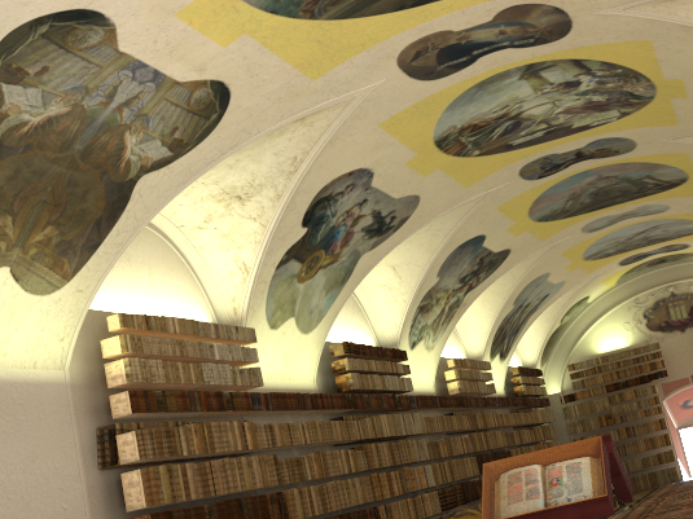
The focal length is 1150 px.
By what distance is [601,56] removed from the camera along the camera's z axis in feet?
54.9

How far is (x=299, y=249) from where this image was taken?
19.1m

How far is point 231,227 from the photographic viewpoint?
58.4 ft

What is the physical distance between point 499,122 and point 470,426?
463 inches

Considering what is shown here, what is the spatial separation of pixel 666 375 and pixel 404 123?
82.6 ft

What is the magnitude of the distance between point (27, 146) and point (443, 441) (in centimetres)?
1615

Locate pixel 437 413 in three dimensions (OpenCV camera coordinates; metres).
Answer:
(2.25, 3.80, 28.50)

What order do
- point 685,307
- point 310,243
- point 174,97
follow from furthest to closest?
point 685,307 > point 310,243 > point 174,97

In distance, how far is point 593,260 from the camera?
3514 cm

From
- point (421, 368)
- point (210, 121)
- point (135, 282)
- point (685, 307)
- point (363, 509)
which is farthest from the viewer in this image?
point (685, 307)

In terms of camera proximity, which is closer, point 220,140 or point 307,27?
point 307,27

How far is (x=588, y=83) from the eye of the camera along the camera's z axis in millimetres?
18107

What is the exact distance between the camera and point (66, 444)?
13.8 meters

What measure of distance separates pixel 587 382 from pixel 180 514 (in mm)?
28232

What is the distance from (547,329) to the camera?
39814 millimetres

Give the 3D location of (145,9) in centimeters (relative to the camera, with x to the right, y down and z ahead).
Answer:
(-201, -251, 1166)

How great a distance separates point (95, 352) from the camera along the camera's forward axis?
15084mm

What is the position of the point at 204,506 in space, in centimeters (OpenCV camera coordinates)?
(-183, 320, 1530)

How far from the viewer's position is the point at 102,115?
1273 centimetres

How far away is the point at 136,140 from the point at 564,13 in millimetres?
5773

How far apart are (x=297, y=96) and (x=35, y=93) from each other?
13.7ft

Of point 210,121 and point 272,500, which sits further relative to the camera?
point 272,500

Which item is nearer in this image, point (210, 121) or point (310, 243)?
point (210, 121)
